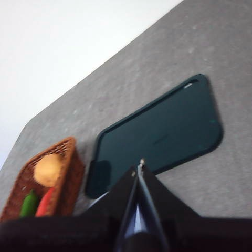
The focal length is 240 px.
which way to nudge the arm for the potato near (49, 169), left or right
Left, no doubt.
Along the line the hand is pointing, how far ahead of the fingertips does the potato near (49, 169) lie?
The potato near (49, 169): 11.4 in.
